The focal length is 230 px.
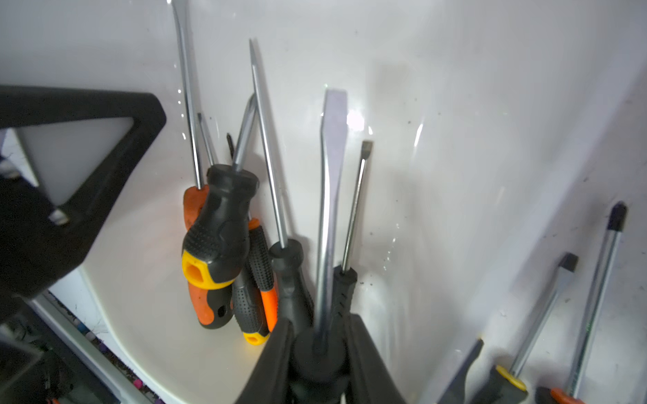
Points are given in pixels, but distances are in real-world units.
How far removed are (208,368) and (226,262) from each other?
84 millimetres

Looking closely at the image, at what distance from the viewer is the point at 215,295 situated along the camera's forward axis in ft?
0.478

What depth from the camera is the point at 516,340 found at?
0.141 m

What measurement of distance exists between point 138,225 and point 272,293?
0.281ft

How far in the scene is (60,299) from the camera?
25.4 centimetres

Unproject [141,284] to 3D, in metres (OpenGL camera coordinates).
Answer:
(-0.109, -0.046, -0.136)

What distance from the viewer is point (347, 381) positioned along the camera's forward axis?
67 mm

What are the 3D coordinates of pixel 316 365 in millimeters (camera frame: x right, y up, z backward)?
(-2, -45, -69)

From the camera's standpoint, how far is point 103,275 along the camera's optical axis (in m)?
0.119

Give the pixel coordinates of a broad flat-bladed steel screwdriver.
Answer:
(332, 166)

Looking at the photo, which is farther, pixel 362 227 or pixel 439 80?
pixel 362 227

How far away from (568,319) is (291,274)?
0.157 meters

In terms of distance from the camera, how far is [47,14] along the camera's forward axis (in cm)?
8.2

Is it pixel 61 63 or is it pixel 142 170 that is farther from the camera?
pixel 142 170

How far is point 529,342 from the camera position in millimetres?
139

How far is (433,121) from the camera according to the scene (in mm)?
106

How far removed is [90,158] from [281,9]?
10.4 centimetres

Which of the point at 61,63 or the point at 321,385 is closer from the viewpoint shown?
the point at 321,385
